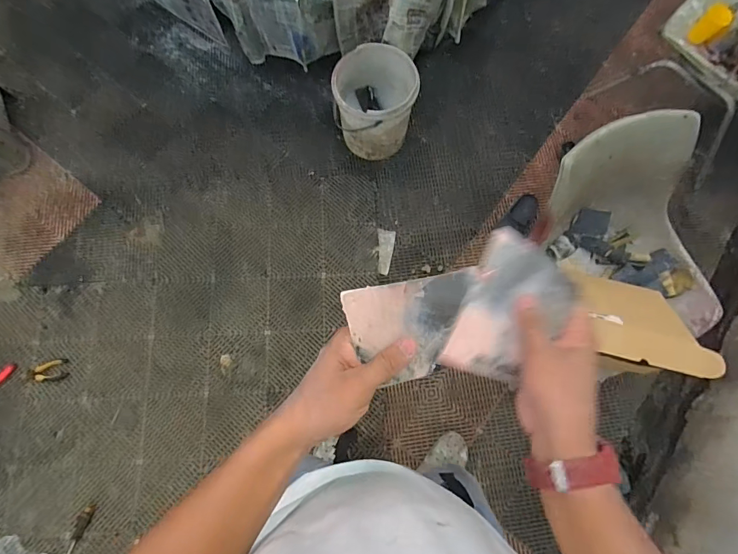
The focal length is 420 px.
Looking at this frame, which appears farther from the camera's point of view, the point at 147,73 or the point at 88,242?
the point at 147,73

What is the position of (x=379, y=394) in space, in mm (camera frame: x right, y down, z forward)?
(39, 403, 1421)

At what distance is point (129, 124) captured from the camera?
66.50 inches

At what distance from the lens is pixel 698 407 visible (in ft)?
4.804

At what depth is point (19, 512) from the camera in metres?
1.300

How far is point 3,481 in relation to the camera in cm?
132.0

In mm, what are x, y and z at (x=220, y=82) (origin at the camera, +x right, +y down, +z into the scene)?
(-635, -832, 1791)

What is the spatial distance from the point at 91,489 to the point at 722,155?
273.9 centimetres

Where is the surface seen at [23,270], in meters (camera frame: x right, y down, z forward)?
(-1.256, -0.023, 1.537)

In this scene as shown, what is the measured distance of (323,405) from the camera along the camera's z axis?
349mm

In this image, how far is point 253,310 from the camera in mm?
1500

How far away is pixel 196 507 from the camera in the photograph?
33.3 centimetres

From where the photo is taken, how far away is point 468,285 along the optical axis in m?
0.407

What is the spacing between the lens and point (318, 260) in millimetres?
1558

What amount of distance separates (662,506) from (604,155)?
45.34 inches

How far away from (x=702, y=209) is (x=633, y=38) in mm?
810

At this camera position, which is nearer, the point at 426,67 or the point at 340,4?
the point at 340,4

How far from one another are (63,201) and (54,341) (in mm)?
541

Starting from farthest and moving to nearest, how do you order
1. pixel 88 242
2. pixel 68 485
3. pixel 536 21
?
1. pixel 536 21
2. pixel 88 242
3. pixel 68 485

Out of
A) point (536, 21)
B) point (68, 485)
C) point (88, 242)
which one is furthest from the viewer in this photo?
point (536, 21)

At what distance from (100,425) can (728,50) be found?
247.6 centimetres

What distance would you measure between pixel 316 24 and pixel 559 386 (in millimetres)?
1530

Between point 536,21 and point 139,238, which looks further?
point 536,21
